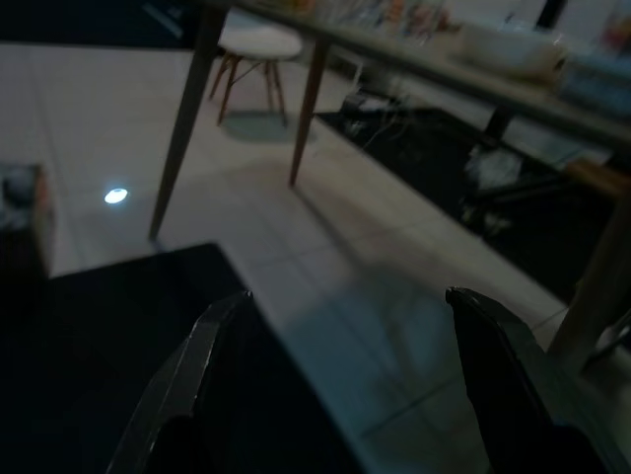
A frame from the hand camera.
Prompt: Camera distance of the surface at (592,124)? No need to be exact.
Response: It's 12 inches away.

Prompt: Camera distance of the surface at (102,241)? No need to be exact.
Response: It's 36 inches away.

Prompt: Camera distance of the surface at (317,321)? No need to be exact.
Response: It's 34 inches away.

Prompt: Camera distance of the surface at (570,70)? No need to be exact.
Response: It's 13 inches away.

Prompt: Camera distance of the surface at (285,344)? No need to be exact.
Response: It's 31 inches away.

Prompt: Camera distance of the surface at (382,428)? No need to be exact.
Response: It's 27 inches away.

